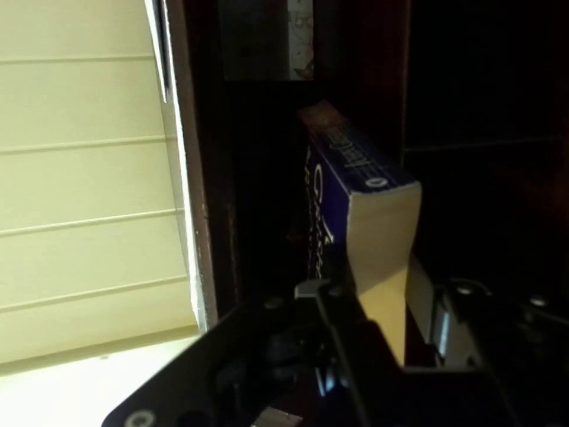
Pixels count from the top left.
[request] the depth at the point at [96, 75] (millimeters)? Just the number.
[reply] 445
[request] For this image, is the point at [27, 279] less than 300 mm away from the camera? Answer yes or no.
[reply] no
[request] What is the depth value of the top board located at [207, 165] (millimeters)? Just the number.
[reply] 202
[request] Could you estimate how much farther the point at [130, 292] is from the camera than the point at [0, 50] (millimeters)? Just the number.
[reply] 99
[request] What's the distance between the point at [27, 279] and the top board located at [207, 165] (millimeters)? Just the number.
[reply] 373
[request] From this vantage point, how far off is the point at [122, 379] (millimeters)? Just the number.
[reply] 500
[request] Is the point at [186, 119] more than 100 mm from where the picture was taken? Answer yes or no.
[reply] yes
